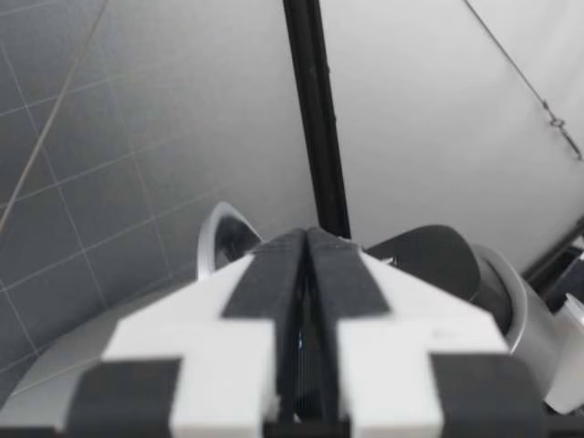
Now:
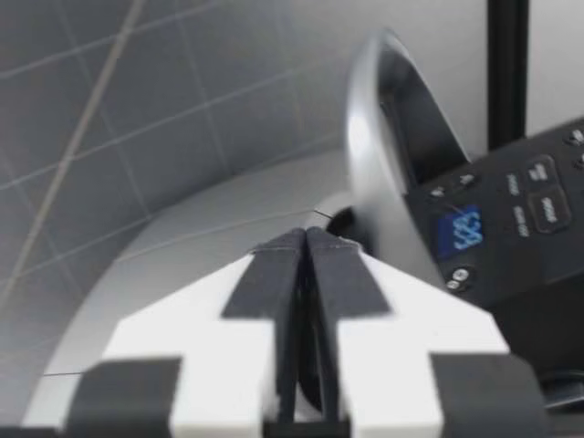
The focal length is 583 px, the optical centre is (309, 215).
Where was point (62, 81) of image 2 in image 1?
out of view
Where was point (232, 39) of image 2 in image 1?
[104, 197]
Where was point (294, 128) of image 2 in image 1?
[160, 260]
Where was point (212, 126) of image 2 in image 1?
[90, 267]
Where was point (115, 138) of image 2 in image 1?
[5, 286]
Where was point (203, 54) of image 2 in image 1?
[80, 211]
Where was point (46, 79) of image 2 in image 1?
out of view
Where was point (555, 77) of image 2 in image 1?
[367, 198]
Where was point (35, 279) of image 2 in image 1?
out of view
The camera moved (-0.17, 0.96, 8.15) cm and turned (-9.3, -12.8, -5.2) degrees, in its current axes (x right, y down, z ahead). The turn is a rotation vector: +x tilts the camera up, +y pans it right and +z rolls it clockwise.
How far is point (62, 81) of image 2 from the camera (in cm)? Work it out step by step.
In image 1: out of view, so can't triangulate
Depth by eye ~ 26.6 cm
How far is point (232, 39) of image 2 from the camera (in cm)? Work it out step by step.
In image 1: (104, 197)
Lens distortion: small
Corrected for the turn = (104, 197) rotated by (9.3, 12.8, 5.2) degrees = (246, 92)
Shift in y = 92 - 39 = 53 px
Pixels from centre = 92 - 215 = -123 px
Depth = (focal length * move down - pixels from centre * move ahead) / shift = (583 * 0.96 - (-123) * 8.15) / 53 = (559.68 - (-1002.45)) / 53 = 1562.13 / 53 = 29.5 cm
